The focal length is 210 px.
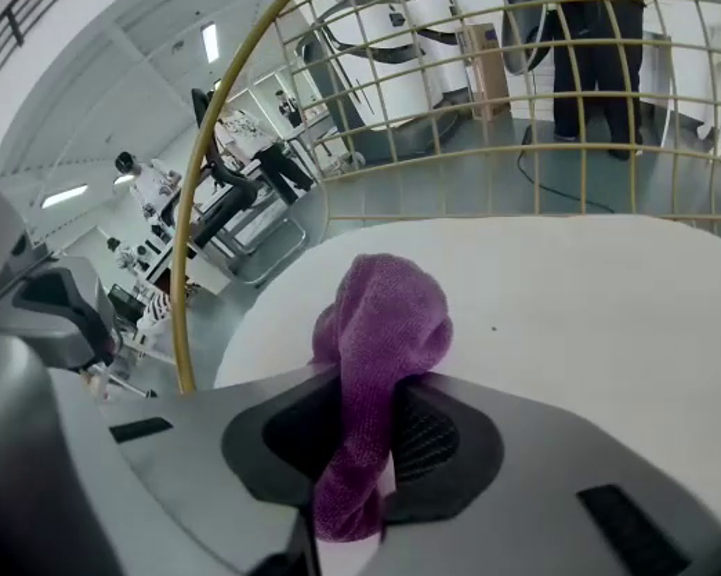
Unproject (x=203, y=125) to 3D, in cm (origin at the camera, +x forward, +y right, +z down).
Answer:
(14.5, -15.9, -15.8)

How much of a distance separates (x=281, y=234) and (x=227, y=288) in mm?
626

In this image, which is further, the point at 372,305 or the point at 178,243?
the point at 178,243

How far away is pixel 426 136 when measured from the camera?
3.452 ft

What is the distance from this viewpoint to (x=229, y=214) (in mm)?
932

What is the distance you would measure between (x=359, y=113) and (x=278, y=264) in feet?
3.609

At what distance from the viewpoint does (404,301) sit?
0.082 m

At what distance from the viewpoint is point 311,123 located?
156.3cm

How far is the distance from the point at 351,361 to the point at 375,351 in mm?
11

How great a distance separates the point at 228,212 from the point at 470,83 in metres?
1.742

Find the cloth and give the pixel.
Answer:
(379, 329)

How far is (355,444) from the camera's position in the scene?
0.087 m

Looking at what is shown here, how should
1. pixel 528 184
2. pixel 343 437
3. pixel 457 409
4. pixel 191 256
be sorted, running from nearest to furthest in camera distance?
pixel 457 409 < pixel 343 437 < pixel 528 184 < pixel 191 256

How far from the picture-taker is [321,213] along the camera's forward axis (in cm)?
139.1

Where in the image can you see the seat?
[589,318]

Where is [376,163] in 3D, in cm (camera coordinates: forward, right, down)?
(140.6, 11.6, -92.6)

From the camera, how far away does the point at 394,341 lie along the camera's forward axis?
8.1cm

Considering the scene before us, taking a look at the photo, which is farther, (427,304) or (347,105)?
(347,105)

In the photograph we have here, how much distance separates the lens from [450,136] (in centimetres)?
115.1
